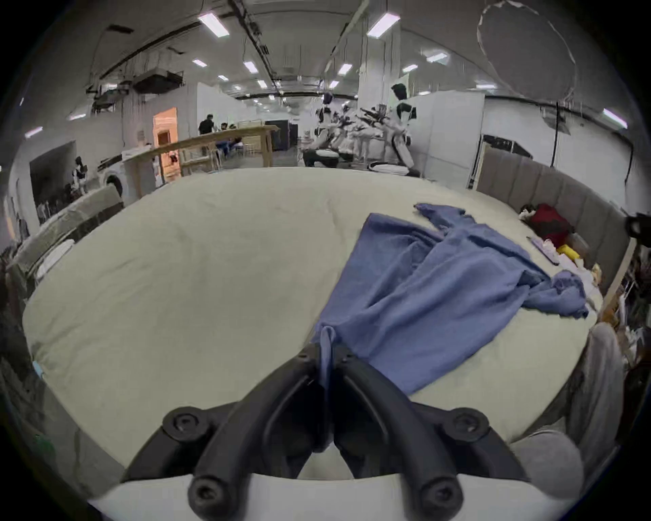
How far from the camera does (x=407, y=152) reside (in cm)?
222.0

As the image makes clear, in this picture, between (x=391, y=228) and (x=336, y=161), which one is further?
(x=336, y=161)

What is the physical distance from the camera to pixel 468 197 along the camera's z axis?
78.1cm

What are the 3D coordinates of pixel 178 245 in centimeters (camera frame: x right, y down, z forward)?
(-25.6, -2.7, 27.2)

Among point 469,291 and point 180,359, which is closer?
point 180,359

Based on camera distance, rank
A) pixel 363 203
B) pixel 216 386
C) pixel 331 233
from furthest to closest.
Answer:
pixel 363 203
pixel 331 233
pixel 216 386

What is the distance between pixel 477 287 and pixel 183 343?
0.333 metres

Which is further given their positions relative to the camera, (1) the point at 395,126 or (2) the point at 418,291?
(1) the point at 395,126

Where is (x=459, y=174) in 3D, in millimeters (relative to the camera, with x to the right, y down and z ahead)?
(2016, -1312, 2261)

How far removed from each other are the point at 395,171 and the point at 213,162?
8.523ft

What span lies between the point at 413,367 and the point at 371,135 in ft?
13.696

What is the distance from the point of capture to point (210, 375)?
0.120m

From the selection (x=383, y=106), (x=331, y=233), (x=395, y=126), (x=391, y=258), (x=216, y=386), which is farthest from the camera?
(x=383, y=106)

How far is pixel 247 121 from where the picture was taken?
18.992 ft

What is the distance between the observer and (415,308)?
0.567 ft

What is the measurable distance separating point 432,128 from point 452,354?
3712 millimetres

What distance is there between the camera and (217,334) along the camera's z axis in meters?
0.152

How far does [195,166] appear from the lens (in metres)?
2.198

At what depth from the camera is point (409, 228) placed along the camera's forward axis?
0.320 metres

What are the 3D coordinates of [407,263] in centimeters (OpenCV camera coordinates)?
(11.0, 0.3, 24.3)

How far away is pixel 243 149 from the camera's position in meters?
5.876

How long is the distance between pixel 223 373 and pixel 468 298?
0.850 feet

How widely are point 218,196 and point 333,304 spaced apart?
1.676 ft
